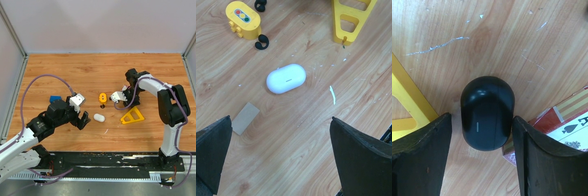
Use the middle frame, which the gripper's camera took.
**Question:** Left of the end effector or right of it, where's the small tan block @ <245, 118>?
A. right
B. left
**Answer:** B

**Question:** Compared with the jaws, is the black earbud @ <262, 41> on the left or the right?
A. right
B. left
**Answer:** B

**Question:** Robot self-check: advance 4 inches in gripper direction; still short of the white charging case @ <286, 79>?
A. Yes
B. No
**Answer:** A

